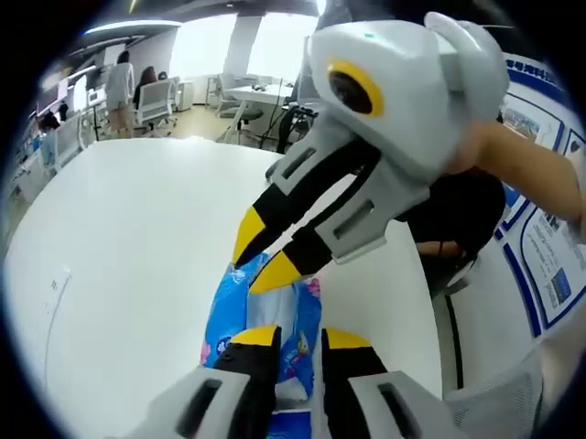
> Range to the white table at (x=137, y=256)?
0.185 m
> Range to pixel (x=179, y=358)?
0.133 m
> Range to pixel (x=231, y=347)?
0.078 m
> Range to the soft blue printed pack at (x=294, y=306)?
0.142 m
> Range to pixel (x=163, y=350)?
0.131 m
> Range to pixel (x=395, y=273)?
0.278 m
